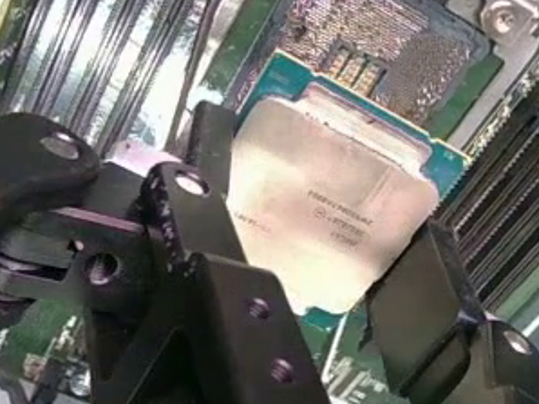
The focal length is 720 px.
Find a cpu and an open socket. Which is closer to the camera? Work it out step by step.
Cpu: pixel (335, 192), depth ≈ 14.7 cm
Open socket: pixel (378, 20), depth ≈ 17.4 cm
Depths: 14.7 < 17.4
Answer: cpu
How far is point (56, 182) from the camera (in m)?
0.101
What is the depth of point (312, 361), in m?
0.085
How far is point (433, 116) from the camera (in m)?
0.191
